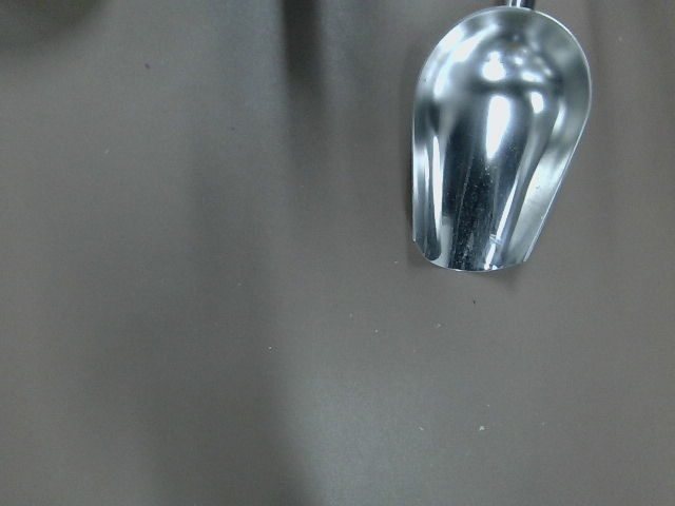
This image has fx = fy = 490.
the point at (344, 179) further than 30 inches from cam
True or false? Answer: false
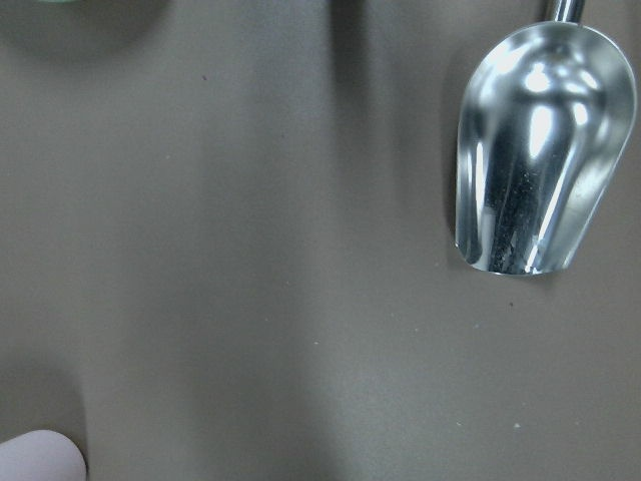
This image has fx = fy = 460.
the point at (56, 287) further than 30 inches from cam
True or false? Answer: false
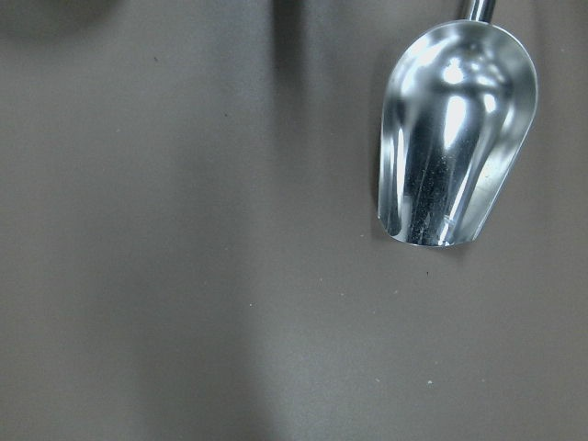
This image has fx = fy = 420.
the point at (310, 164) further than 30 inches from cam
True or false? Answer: false
